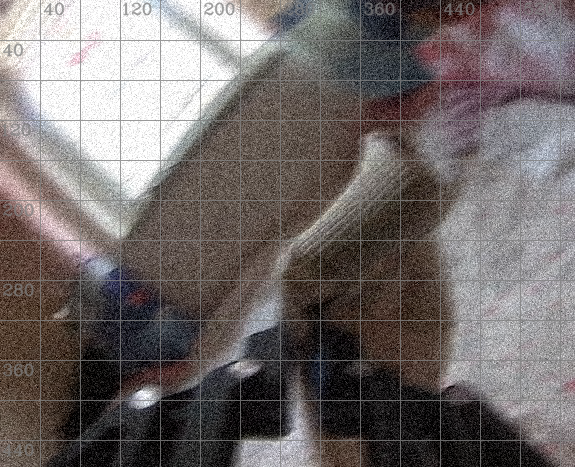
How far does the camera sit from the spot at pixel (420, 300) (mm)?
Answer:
105 millimeters.
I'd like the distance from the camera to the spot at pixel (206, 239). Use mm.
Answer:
1011 millimeters.
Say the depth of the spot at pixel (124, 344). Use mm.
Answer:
1021 millimeters.
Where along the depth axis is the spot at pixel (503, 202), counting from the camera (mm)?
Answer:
362 millimeters.
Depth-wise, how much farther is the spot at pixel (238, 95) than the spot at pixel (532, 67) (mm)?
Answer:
591 millimeters.
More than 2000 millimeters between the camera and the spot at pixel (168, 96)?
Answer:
No.
